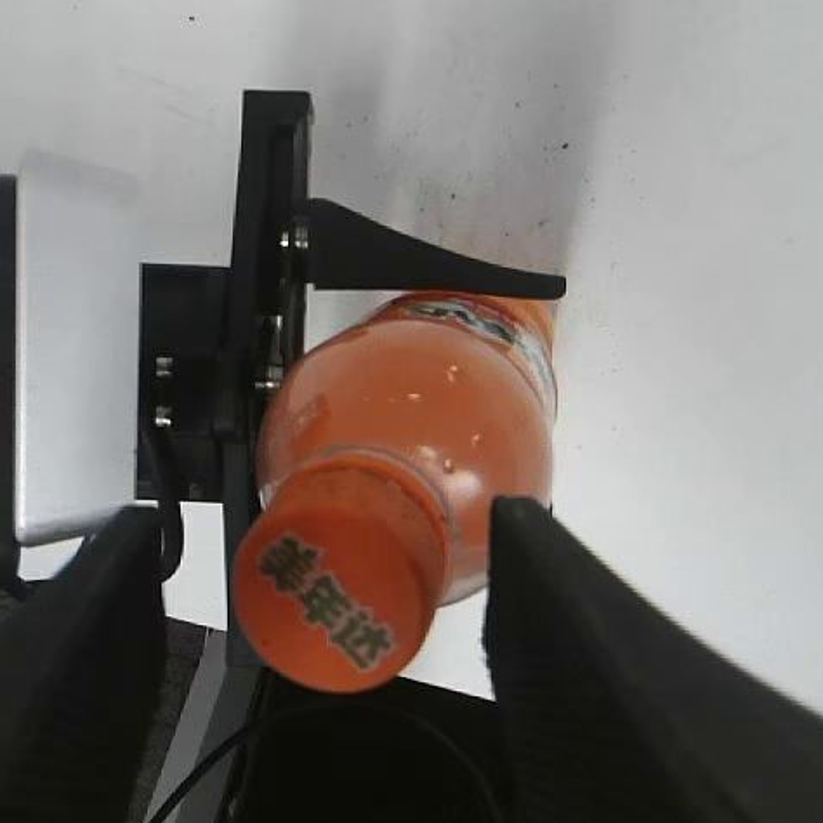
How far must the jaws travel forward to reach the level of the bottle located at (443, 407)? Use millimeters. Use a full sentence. Along where the gripper points, the separation between its tips and the bottle located at (443, 407) is 32 mm.
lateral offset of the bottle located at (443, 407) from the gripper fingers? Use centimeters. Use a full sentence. To line the gripper up with the bottle located at (443, 407), it needs to move 2.1 cm to the right.
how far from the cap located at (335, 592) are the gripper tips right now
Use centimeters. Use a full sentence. Distance from the claw tips to the cap located at (335, 592) is estimated at 0.9 cm.
